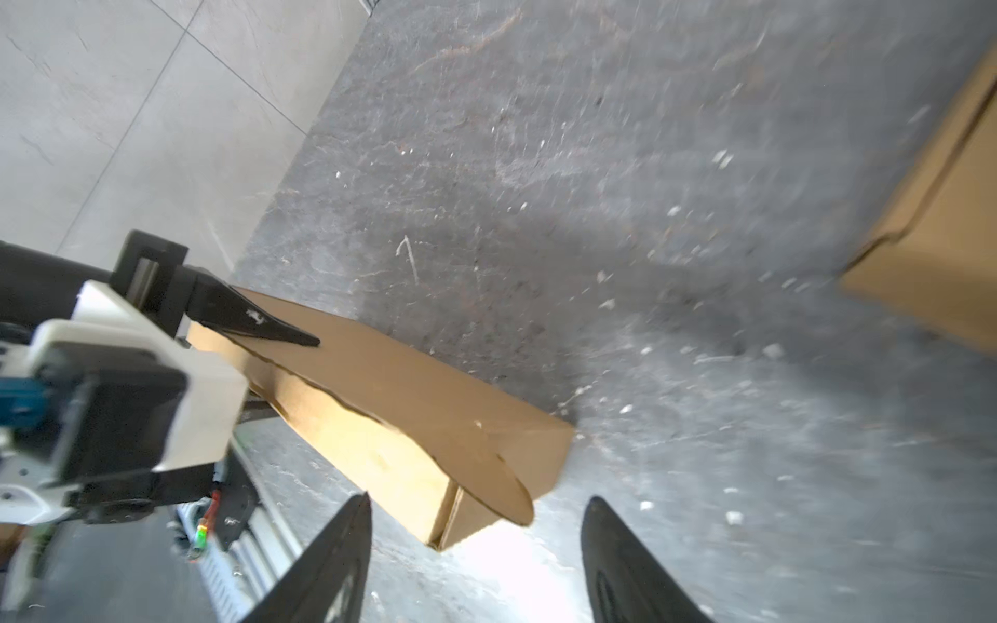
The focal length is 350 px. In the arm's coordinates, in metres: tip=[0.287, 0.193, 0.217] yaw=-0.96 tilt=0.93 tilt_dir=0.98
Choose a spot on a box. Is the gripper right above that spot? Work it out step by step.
Box: pixel (455, 455)
Going straight down, the gripper lands at: (509, 500)
Offset right in the image ≈ -0.018 m
Offset up in the image ≈ 0.014 m
Image right, in the arm's axes = (cos(yaw), sin(yaw)) = (cos(-0.96), sin(-0.96)) = (0.574, -0.819)
Image up, in the arm's axes = (-sin(yaw), cos(yaw)) = (0.819, 0.574)
Move = offset right * image right + offset up * image up = -0.018 * (0.574, -0.819) + 0.014 * (0.819, 0.574) = (0.001, 0.023) m
Target = tip + move = (0.287, 0.193) + (0.001, 0.023) = (0.288, 0.216) m
Length of the move = sqrt(0.001^2 + 0.023^2) = 0.023 m
Lined up (within 0.02 m)? 0.023 >= 0.02, so no
